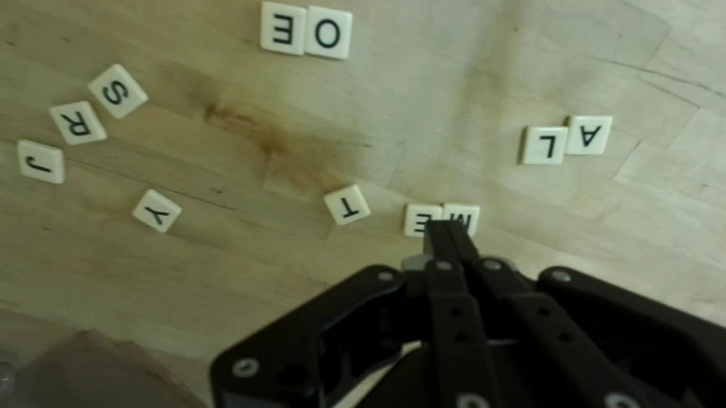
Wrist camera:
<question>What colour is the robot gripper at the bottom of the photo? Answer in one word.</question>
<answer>Black</answer>
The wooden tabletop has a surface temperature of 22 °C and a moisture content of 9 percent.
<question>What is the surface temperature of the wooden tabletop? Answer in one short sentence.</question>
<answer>The tabletop's surface temperature is 22 °C.</answer>
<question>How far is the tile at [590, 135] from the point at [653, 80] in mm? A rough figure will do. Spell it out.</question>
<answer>Thirty-four millimetres</answer>
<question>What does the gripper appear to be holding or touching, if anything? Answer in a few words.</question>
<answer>Apparently the M and E tiles</answer>
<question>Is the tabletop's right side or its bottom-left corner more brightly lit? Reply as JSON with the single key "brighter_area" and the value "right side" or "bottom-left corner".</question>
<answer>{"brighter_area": "right side"}</answer>
